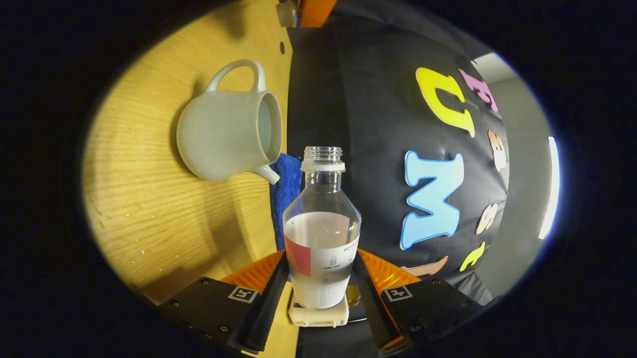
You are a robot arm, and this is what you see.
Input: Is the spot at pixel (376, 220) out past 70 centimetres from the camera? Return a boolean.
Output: false
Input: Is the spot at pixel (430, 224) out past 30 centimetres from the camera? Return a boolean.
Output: true
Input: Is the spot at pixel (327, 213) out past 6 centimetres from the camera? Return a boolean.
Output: true
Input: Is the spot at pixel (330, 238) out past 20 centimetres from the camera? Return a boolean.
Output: false
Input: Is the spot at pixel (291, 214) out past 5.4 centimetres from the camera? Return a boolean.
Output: true
